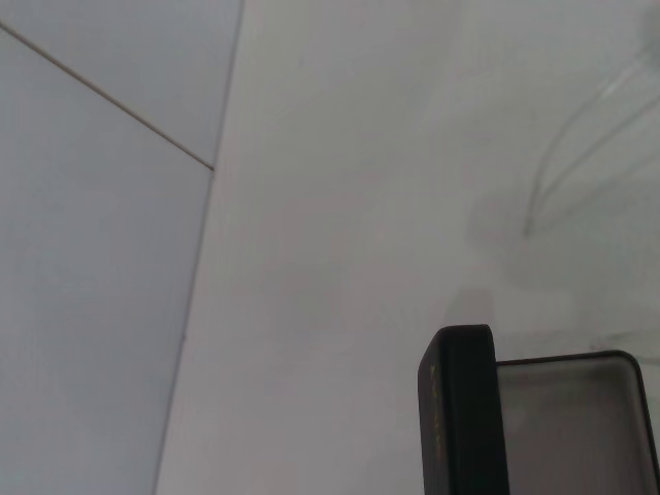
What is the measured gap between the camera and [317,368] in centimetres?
37.8

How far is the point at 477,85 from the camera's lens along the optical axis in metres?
0.39

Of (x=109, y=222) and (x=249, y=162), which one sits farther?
(x=249, y=162)

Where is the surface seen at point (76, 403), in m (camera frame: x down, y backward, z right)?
(0.090, -0.372, -0.144)

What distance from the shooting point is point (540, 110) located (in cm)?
35.9

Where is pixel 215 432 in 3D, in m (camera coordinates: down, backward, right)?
(0.117, -0.405, -0.069)

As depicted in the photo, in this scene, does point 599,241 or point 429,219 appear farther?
point 429,219

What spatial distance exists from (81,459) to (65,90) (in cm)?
22.3

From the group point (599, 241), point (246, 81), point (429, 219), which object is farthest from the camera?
point (246, 81)

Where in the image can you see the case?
(567, 413)

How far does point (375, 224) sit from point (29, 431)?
230 mm

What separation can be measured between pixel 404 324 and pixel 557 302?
0.08 meters

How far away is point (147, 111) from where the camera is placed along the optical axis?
449mm

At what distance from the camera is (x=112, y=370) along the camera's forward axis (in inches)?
15.67

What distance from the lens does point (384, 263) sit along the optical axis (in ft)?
1.25

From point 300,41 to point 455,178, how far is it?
0.723 feet

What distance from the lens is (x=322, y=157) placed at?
451 mm

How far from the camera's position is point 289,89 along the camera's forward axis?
1.661 ft
